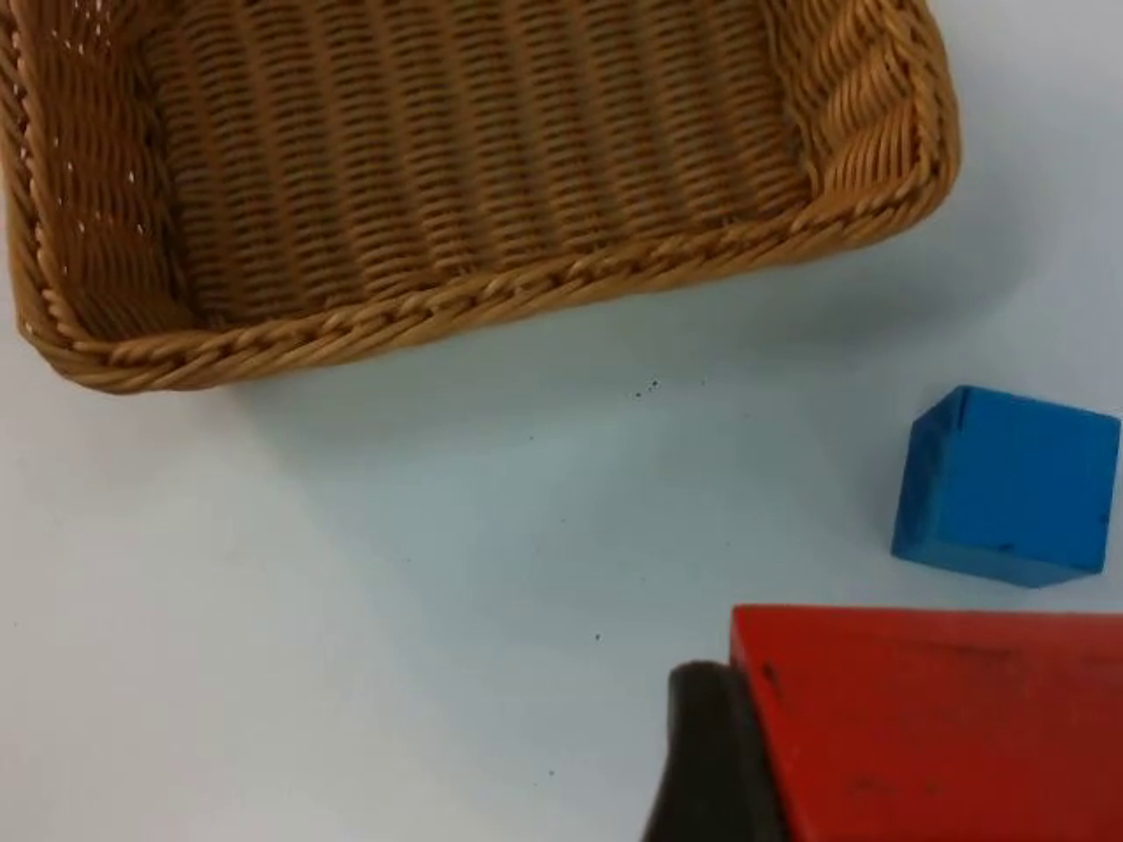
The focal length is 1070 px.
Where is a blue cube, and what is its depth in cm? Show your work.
Pixel: (1004, 486)
Endpoints: (906, 466), (1111, 509)
Apparent span = √((1111 - 906)² + (509 - 466)²) = 209 px
True span ≈ 6.3 cm
Depth = focal length · true span / apparent span = 1070 · 6.3 / 209 = 32.3 cm
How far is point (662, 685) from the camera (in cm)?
35.7
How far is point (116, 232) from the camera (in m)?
0.356
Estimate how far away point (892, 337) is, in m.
0.382
